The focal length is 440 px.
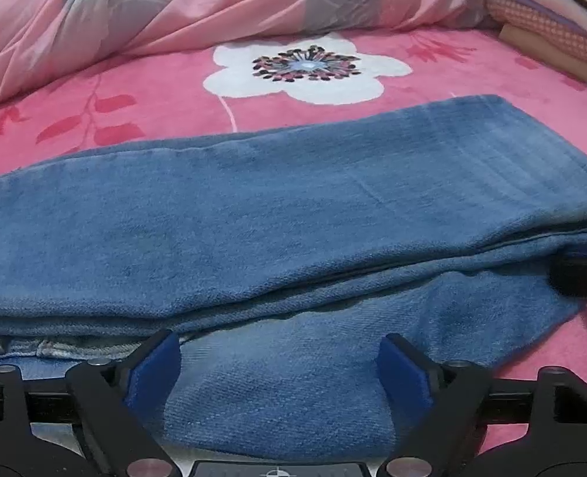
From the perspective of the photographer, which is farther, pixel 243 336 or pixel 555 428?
pixel 243 336

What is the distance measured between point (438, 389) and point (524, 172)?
0.209 meters

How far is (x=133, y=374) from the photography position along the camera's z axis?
3.80 inches

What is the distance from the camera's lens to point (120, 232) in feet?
0.640

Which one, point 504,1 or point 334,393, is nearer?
point 334,393

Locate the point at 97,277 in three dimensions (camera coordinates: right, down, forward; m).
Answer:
(-0.081, 0.016, 0.170)

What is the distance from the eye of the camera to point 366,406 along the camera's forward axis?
0.136m

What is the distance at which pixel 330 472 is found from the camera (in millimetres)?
62

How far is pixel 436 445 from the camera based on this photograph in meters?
0.068

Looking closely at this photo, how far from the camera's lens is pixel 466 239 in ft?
0.616

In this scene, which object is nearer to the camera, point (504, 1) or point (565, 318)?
point (565, 318)

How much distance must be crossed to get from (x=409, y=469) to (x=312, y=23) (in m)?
0.595

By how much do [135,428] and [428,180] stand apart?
0.220 metres

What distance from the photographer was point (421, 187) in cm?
24.4

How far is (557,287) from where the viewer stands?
0.183m

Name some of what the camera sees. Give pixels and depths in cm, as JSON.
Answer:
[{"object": "pink floral bedsheet", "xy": [161, 89], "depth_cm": 44.5}]

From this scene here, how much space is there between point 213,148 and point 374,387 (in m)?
0.180

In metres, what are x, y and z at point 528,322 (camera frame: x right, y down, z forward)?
(0.100, 0.035, 0.166)
